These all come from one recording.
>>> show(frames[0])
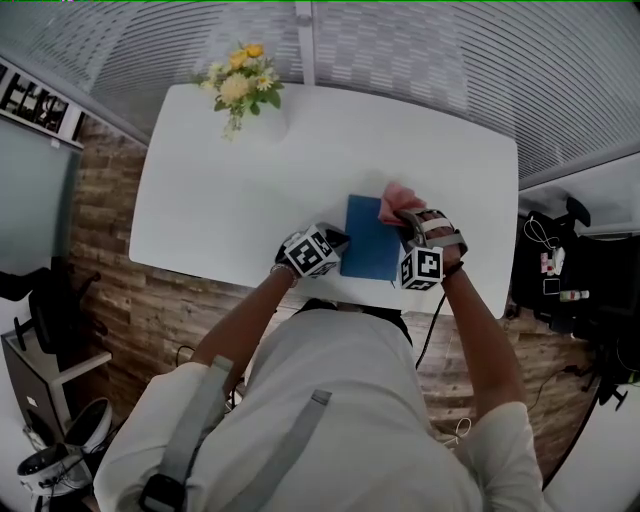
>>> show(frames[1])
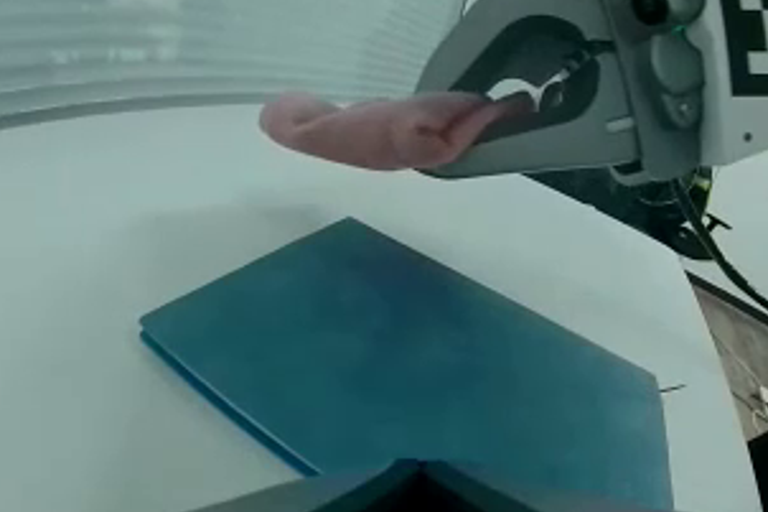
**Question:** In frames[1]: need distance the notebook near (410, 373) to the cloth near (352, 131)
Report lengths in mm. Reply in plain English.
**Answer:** ~100 mm

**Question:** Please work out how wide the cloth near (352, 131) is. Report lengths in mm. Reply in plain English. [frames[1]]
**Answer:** roughly 27 mm

